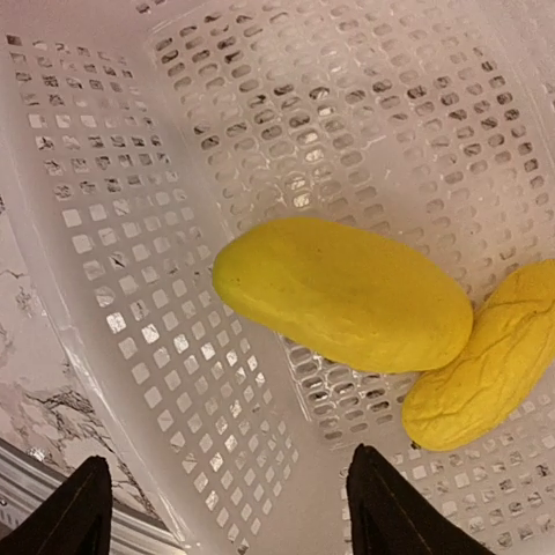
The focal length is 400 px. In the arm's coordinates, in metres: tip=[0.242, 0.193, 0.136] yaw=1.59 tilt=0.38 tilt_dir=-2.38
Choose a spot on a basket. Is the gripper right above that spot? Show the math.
Basket: pixel (94, 231)
Spot straight below the gripper: (284, 328)
Error right in the picture ≈ -0.062 m
Error up in the picture ≈ 0.058 m
Picture right, in the arm's axes = (cos(yaw), sin(yaw)) = (cos(1.59), sin(1.59)) = (-0.019, 1.000)
Picture up, in the arm's axes = (-sin(yaw), cos(yaw)) = (-1.000, -0.019)
Move = error right · picture right + error up · picture up = -0.062 · (-0.019, 1.000) + 0.058 · (-1.000, -0.019) = (-0.057, -0.063) m
Target = tip + move = (0.242, 0.193) + (-0.057, -0.063) = (0.185, 0.130) m
Distance to move = √((-0.057)² + (-0.063)²) = 0.085 m
Lined up (within 0.02 m)? 0.085 ≥ 0.02, so no
